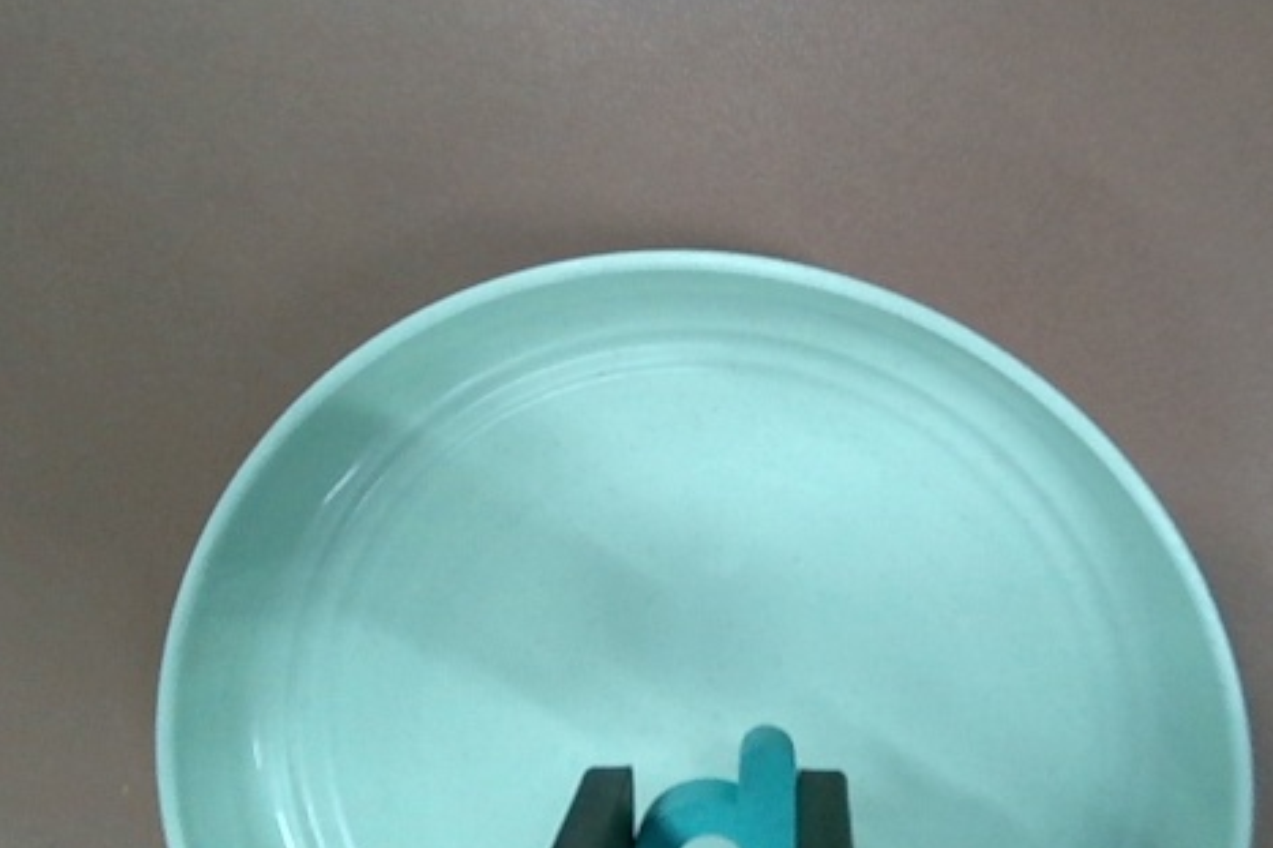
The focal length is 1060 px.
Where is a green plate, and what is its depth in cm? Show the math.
Position in the image: (633, 508)
Opposite edges: (183, 587), (1221, 635)
Span in pixels = sqrt((1221 - 183)^2 + (635 - 587)^2) = 1039 px
Real span ≈ 18.2 cm
Depth = focal length * real span / span in pixels = 1060 * 18.2 / 1039 = 18.6 cm
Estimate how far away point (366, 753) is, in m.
0.214
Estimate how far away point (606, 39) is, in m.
0.197
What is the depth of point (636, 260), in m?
0.176
